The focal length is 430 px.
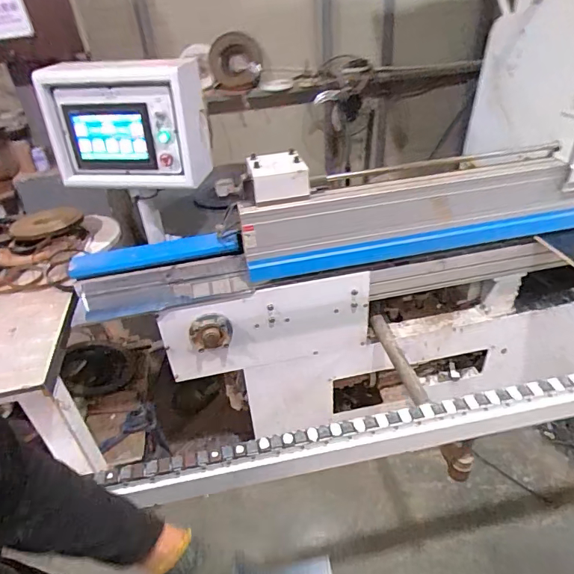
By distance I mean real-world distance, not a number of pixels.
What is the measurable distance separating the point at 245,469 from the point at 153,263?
0.747 metres

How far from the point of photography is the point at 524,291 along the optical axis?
149.9cm

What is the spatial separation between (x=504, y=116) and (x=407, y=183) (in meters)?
0.625

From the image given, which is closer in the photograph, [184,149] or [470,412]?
[470,412]

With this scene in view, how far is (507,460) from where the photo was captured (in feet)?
5.392

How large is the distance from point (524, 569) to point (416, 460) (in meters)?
0.474

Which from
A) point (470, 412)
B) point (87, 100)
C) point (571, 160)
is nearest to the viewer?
point (470, 412)

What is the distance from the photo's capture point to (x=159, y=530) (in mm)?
613

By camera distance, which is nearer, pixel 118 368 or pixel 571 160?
pixel 571 160

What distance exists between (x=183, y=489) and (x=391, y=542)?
0.935 meters

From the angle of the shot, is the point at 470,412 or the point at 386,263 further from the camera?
the point at 386,263

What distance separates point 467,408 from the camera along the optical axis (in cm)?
90.2

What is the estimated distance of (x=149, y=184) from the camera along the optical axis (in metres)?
1.410

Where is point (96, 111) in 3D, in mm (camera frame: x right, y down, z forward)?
(-598, -551, 1362)

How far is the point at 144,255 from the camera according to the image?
137.2 cm

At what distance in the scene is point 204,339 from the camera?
133.0 centimetres

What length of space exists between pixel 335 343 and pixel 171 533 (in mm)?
928

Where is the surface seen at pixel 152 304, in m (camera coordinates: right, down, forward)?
(-0.402, 0.052, 1.290)

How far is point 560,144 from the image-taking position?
127.0 cm

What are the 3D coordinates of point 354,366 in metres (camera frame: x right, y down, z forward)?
(0.240, 0.283, 1.539)

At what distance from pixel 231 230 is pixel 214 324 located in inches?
11.61

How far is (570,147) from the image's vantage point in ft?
4.096

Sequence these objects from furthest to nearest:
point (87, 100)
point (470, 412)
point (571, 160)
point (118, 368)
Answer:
point (118, 368) > point (87, 100) > point (571, 160) > point (470, 412)
